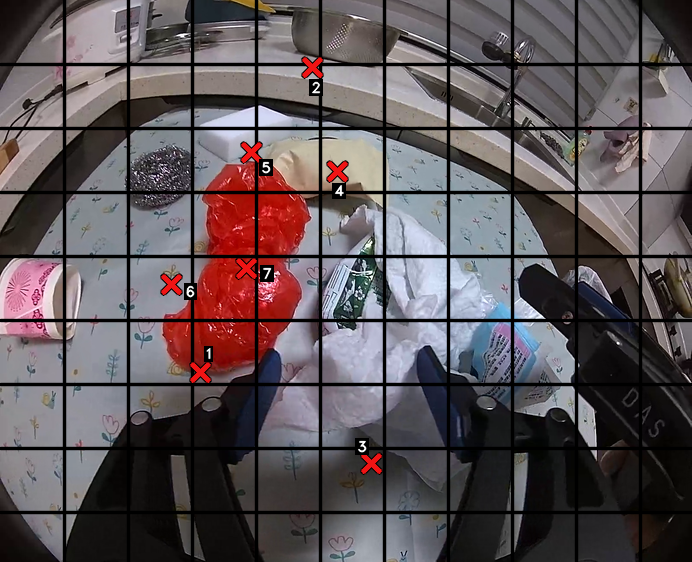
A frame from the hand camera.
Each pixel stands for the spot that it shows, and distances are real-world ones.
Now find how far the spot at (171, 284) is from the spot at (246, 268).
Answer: Approximately 92 mm.
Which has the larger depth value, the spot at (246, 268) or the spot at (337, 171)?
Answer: The spot at (337, 171).
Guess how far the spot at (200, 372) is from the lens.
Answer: Approximately 141 mm.
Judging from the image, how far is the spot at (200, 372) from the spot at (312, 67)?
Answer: Approximately 462 mm.
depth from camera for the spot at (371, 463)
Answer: Approximately 137 mm.
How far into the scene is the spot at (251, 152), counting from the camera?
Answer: Approximately 273 mm.
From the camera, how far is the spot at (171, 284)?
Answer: Approximately 166 mm.
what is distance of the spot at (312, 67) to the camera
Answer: Approximately 339 mm.
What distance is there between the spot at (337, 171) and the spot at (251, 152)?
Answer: Approximately 127 mm.
